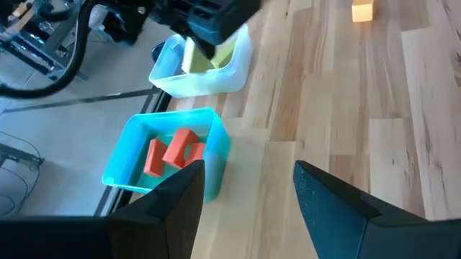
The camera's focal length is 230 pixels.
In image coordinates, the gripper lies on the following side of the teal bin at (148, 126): right.
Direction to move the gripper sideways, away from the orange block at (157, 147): right.
